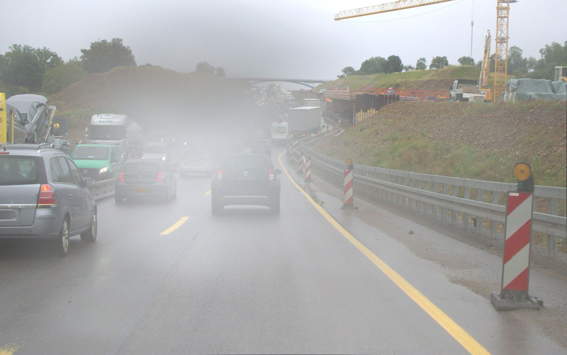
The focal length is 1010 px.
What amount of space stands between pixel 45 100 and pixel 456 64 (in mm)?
6281

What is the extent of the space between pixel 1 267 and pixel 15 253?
26 cm

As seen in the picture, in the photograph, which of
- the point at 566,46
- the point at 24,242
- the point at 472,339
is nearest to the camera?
the point at 472,339

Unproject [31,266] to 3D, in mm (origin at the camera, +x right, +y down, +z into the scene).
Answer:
(-3440, 1267, 13891)

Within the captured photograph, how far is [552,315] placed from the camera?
10.3 meters

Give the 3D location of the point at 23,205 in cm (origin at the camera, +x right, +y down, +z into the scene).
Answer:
(-357, 43, 1401)

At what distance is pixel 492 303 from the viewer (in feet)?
34.5

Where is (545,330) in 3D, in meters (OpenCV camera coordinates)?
(2.68, 1.57, 10.29)

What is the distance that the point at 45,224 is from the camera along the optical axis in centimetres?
1404

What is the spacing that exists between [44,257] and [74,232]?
1.72ft

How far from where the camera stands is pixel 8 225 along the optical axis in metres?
14.0

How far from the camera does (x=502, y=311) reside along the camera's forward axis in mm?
10475

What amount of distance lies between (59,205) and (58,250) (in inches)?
24.5

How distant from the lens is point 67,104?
14.1 meters

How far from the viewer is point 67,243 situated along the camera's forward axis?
14498mm

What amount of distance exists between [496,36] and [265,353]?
435 cm

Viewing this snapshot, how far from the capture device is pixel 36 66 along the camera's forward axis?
14063 millimetres

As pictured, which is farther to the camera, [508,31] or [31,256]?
[31,256]

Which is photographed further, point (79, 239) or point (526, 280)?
point (79, 239)

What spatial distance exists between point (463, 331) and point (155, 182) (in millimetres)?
22459

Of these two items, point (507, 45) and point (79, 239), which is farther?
point (79, 239)

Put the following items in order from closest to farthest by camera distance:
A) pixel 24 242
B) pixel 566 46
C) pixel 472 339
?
pixel 472 339, pixel 566 46, pixel 24 242

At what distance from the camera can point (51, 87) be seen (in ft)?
46.3
